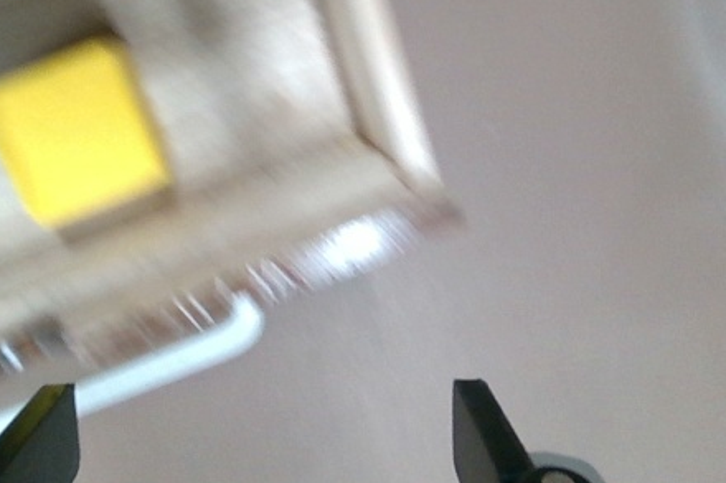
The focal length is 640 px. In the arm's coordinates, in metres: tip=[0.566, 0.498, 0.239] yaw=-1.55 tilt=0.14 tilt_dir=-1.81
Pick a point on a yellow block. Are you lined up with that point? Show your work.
Yellow block: pixel (66, 124)
Where the gripper would land: (232, 198)
Gap right in the image ≈ -0.060 m
Gap up in the image ≈ 0.063 m
Image right, in the arm's axes = (cos(yaw), sin(yaw)) = (cos(-1.55), sin(-1.55)) = (0.021, -1.000)
Image up, in the arm's axes = (-sin(yaw), cos(yaw)) = (1.000, 0.021)
Move = gap right * image right + gap up * image up = -0.060 * (0.021, -1.000) + 0.063 * (1.000, 0.021) = (0.062, 0.061) m
New position = tip + move = (0.566, 0.498) + (0.062, 0.061) = (0.628, 0.559) m
Length of the move = sqrt(0.062^2 + 0.061^2) = 0.087 m
Lined up (within 0.02 m)? 0.087 >= 0.02, so no
